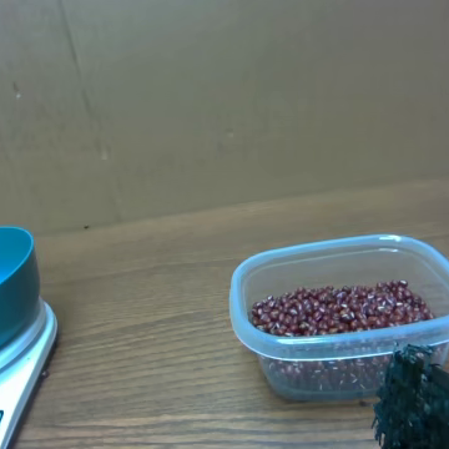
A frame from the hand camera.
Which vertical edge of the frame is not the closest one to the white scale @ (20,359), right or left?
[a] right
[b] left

a

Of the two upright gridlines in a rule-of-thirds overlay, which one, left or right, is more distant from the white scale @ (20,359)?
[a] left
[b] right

b

